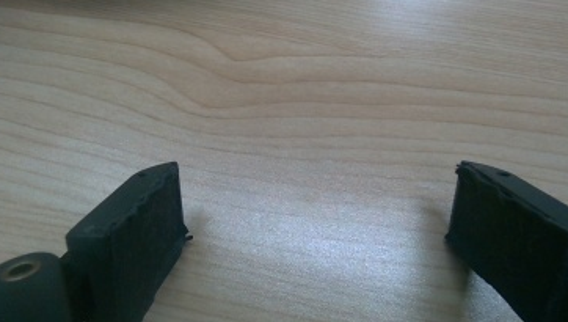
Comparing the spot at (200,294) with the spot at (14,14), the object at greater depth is the spot at (14,14).
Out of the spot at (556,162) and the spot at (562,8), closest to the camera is the spot at (556,162).
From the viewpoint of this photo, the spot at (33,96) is 13 cm away.
